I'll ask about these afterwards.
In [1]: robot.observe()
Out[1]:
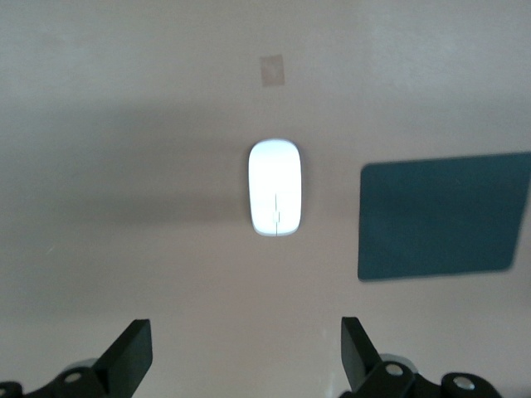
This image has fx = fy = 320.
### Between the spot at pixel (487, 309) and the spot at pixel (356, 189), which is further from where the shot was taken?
spot at pixel (487, 309)

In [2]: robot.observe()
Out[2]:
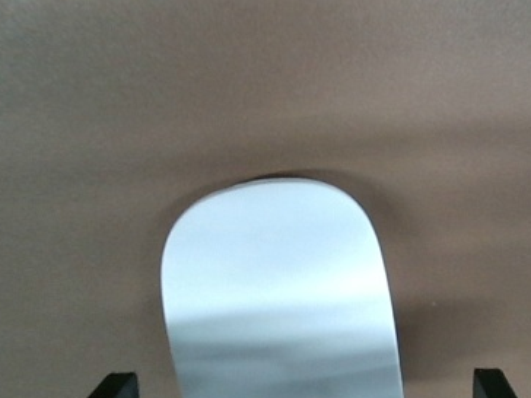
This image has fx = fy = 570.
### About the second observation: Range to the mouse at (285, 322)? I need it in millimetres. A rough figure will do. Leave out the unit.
152

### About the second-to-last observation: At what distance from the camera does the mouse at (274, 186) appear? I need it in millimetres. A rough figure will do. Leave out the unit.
367

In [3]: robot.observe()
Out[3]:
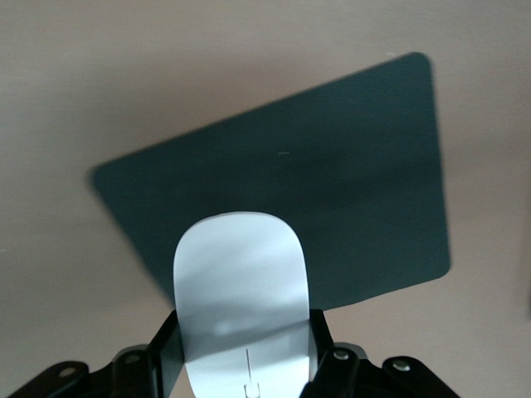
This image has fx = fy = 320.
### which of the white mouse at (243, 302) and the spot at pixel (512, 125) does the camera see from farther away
spot at pixel (512, 125)

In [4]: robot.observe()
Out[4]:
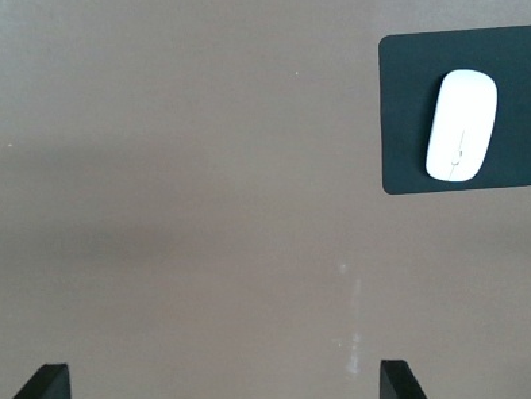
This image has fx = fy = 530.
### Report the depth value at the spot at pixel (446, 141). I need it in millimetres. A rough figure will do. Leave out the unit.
520

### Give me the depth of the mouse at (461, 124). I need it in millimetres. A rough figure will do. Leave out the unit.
513

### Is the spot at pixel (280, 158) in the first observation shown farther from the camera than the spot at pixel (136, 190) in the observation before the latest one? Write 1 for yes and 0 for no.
1

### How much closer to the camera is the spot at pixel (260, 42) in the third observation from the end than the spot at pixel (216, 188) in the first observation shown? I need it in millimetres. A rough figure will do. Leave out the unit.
243

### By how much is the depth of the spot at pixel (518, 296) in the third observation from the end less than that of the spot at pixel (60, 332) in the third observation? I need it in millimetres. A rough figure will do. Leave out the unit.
84

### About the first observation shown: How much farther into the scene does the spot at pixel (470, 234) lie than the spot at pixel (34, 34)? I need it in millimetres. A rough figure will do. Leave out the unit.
87

